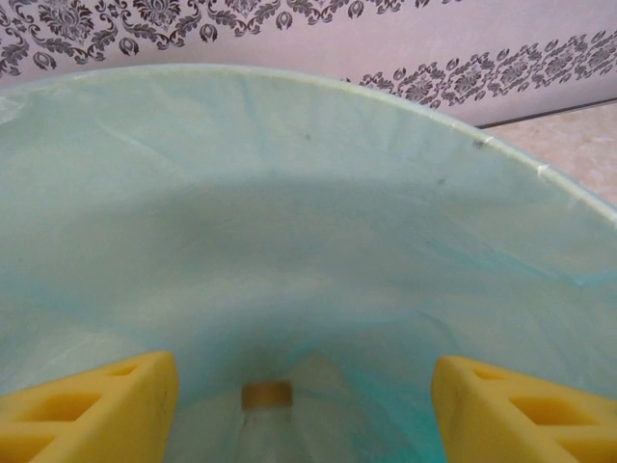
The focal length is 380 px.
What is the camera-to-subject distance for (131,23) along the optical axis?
10.43 inches

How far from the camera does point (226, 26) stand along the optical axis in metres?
0.286

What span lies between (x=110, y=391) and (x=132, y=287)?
0.344 feet

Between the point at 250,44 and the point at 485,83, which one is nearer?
the point at 250,44

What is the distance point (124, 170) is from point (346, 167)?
2.78 inches

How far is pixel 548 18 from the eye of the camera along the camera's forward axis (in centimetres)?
37.1

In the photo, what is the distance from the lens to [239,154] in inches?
4.78

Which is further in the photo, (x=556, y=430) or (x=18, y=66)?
(x=18, y=66)

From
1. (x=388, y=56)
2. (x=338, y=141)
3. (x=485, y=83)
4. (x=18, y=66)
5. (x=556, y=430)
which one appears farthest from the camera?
(x=485, y=83)

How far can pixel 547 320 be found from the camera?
0.111 metres

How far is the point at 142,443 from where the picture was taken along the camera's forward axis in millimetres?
76

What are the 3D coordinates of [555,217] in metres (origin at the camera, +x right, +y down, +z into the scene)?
(0.062, -0.004, 0.092)

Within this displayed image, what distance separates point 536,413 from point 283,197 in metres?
0.094

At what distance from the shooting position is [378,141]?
0.106 meters

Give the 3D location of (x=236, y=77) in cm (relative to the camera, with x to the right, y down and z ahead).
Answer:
(-1.7, -4.2, 10.0)

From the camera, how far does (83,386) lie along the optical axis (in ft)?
0.237

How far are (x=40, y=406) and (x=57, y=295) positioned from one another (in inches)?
4.04

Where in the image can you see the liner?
(289,222)
